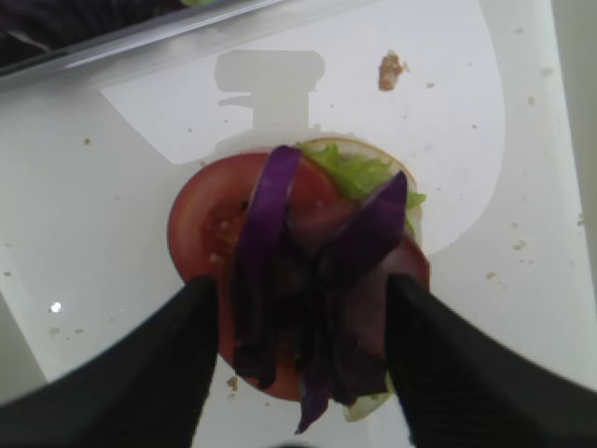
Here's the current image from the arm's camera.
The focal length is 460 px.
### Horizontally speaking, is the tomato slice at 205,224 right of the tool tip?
no

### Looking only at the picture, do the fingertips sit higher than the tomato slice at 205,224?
no

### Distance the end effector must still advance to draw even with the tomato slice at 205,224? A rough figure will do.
4 cm

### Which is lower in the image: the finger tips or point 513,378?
point 513,378

